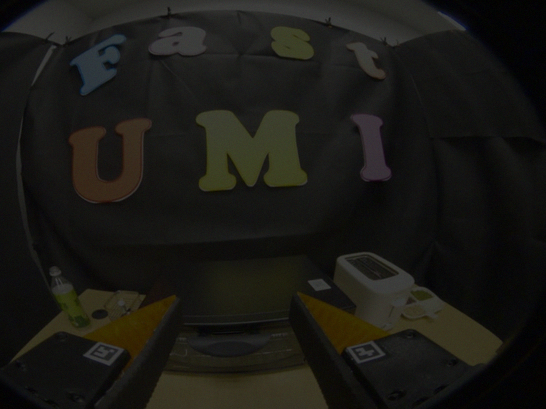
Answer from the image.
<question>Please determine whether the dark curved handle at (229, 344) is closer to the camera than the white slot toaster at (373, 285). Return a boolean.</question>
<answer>true</answer>
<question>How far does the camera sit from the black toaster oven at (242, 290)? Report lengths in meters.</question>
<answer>0.330</answer>
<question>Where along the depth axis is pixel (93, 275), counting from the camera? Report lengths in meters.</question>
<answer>0.525</answer>
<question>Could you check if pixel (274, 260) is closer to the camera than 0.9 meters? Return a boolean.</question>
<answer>true</answer>
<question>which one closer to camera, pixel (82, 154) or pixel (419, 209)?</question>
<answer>pixel (82, 154)</answer>
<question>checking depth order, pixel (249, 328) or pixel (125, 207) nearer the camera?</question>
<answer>pixel (249, 328)</answer>
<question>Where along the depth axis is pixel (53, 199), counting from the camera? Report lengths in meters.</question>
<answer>0.466</answer>
